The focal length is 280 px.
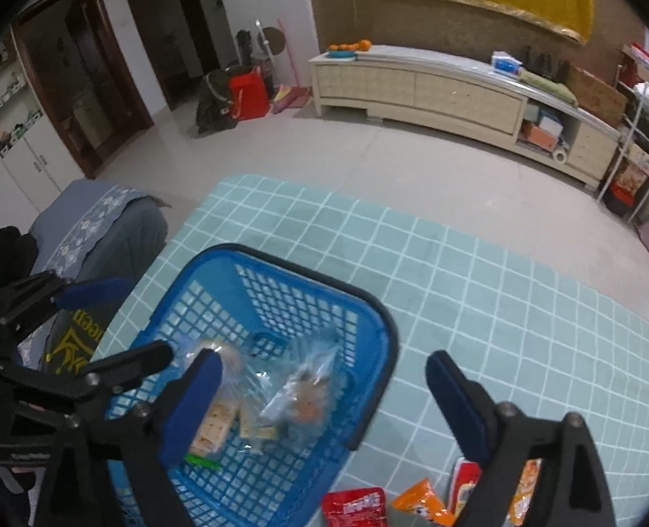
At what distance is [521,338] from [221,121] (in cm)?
177.7

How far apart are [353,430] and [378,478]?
0.431 feet

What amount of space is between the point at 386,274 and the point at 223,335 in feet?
0.631

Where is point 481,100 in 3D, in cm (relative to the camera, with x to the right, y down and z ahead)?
(70.9, -75.0, 93.8)

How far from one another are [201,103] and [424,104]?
4.166ft

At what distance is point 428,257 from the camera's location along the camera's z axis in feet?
1.050

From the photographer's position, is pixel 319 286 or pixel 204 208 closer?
pixel 319 286

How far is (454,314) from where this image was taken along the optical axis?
0.900ft

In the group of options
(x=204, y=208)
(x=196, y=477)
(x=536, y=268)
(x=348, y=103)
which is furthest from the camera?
(x=348, y=103)

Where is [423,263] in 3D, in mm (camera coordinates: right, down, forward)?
(119, -1, 317)

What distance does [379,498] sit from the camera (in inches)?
6.92

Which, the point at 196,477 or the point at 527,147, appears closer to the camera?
the point at 196,477

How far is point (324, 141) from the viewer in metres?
1.246

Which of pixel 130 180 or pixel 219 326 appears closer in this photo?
pixel 219 326

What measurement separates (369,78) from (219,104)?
34.93 inches

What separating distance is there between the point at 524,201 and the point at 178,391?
48.80 inches

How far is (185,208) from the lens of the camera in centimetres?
112.5

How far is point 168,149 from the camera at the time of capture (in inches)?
60.58

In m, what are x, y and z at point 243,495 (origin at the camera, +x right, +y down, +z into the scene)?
(-0.080, 0.227, 0.189)

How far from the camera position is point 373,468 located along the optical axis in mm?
198

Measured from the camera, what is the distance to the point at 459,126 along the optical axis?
110.2 cm

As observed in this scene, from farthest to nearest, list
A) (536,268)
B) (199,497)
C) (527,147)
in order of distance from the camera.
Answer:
(527,147), (536,268), (199,497)

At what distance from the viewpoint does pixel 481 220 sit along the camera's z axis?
0.867 metres
